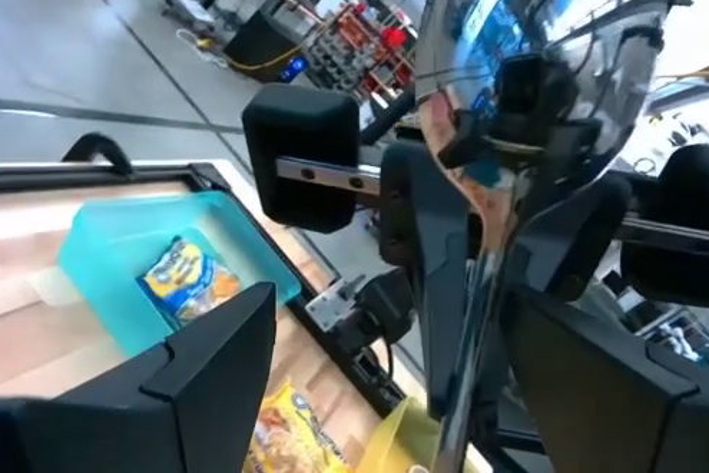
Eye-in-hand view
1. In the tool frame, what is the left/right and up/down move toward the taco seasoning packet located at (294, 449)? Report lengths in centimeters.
Move 6.8 cm left and 31.8 cm down.
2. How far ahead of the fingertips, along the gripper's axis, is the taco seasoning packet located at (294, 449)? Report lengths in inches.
The taco seasoning packet located at (294, 449): 10.2 in.
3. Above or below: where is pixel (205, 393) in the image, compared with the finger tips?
In the image, pixel (205, 393) is below the finger tips.
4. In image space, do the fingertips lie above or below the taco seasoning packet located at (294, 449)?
The fingertips appear above the taco seasoning packet located at (294, 449) in the picture.
